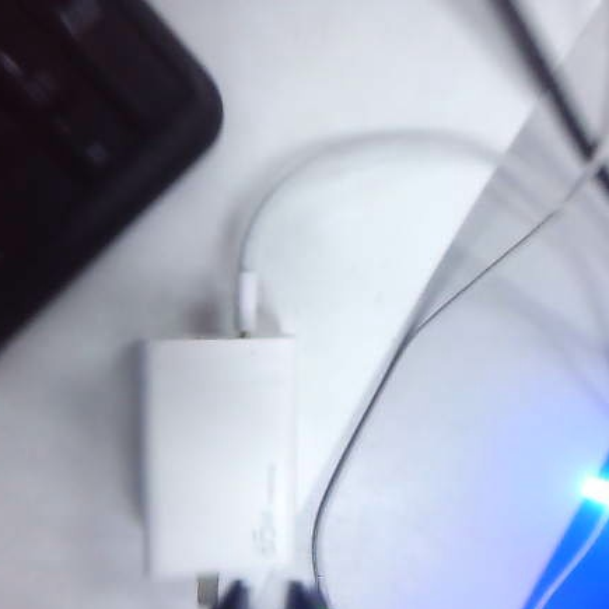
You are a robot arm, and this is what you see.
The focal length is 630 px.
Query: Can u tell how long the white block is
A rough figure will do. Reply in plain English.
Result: In real life, the white block is about 68 mm long.
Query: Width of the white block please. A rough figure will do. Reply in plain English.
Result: The span of the white block from edge to edge is 43 mm.
